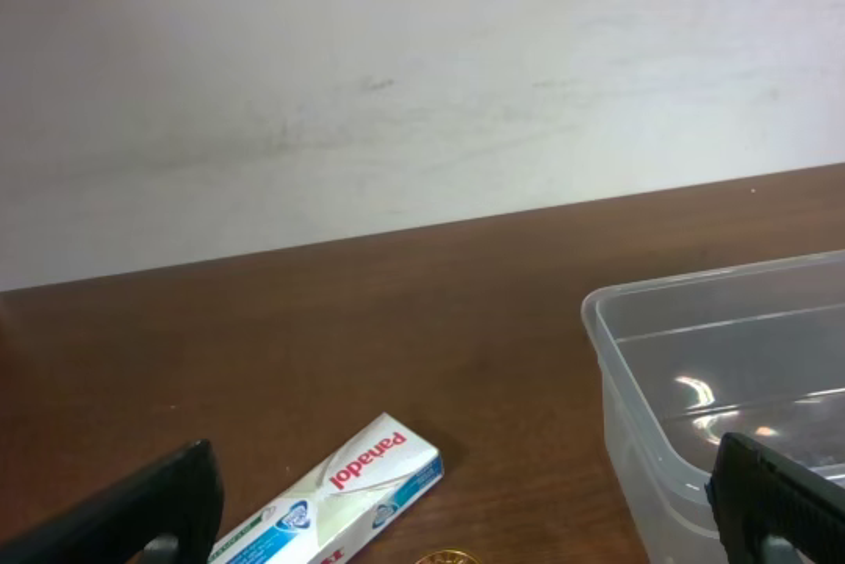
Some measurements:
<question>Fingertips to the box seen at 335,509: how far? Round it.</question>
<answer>Distance is 7 inches.</answer>
